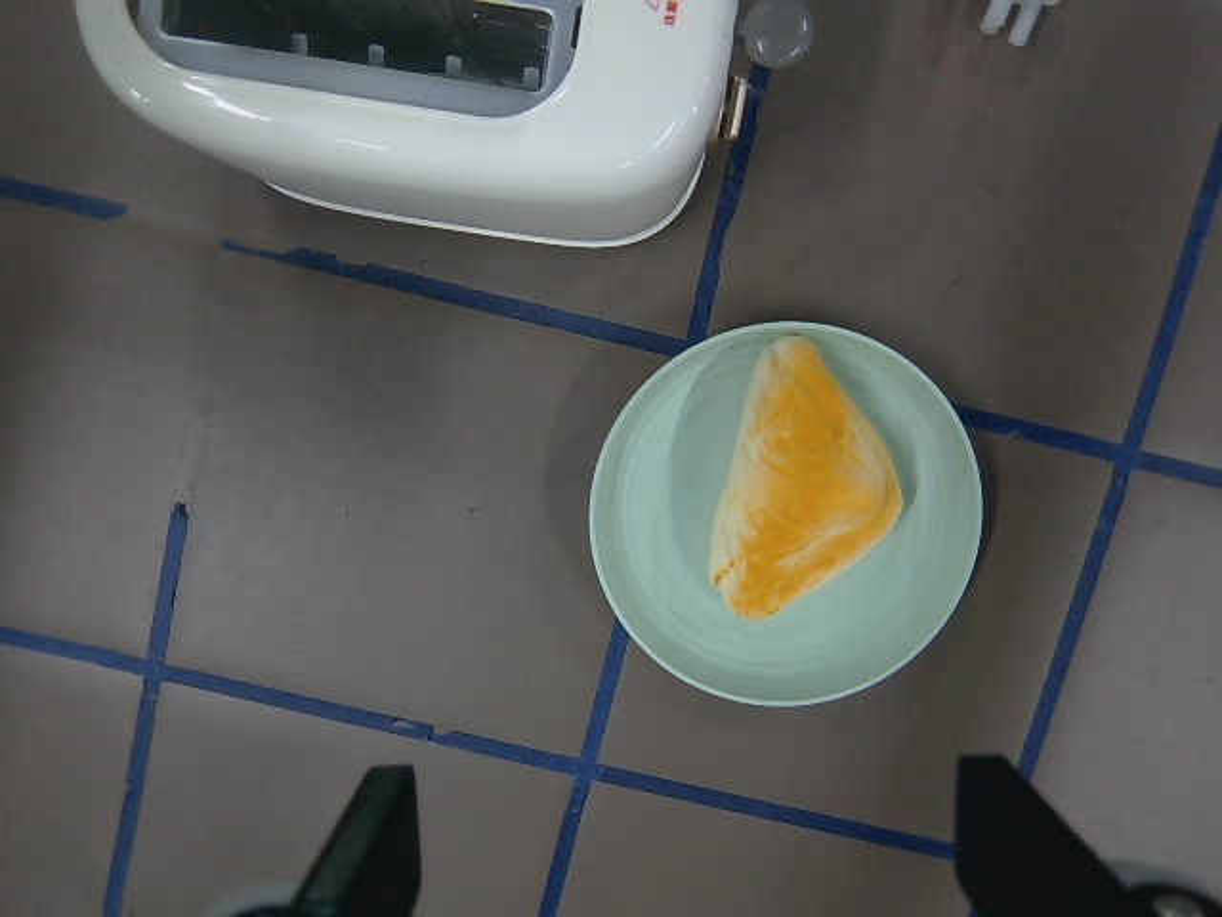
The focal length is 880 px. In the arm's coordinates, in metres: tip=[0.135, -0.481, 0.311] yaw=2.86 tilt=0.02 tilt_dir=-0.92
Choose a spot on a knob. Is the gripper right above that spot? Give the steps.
Knob: pixel (776, 29)
Spot straight below the gripper: (649, 522)
Error right in the picture: about 0.045 m
Error up in the picture: about 0.195 m
Picture right, in the arm's axes = (cos(yaw), sin(yaw)) = (cos(2.86), sin(2.86)) = (-0.961, 0.278)
Picture up, in the arm's axes = (-sin(yaw), cos(yaw)) = (-0.278, -0.961)
Move = error right * picture right + error up * picture up = 0.045 * (-0.961, 0.278) + 0.195 * (-0.278, -0.961) = (-0.097, -0.175) m
New position = tip + move = (0.135, -0.481) + (-0.097, -0.175) = (0.038, -0.656) m
Length of the move = sqrt((-0.097)^2 + (-0.175)^2) = 0.200 m
Lined up (within 0.02 m)? 0.200 >= 0.02, so no
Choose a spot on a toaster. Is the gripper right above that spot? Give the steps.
Toaster: pixel (413, 94)
Spot straight below the gripper: (649, 522)
Error right in the picture: about -0.080 m
Error up in the picture: about 0.171 m
Picture right, in the arm's axes = (cos(yaw), sin(yaw)) = (cos(2.86), sin(2.86)) = (-0.961, 0.278)
Picture up, in the arm's axes = (-sin(yaw), cos(yaw)) = (-0.278, -0.961)
Move = error right * picture right + error up * picture up = -0.080 * (-0.961, 0.278) + 0.171 * (-0.278, -0.961) = (0.029, -0.187) m
New position = tip + move = (0.135, -0.481) + (0.029, -0.187) = (0.164, -0.668) m
Length of the move = sqrt(0.029^2 + (-0.187)^2) = 0.189 m
Lined up (within 0.02 m)? 0.189 >= 0.02, so no
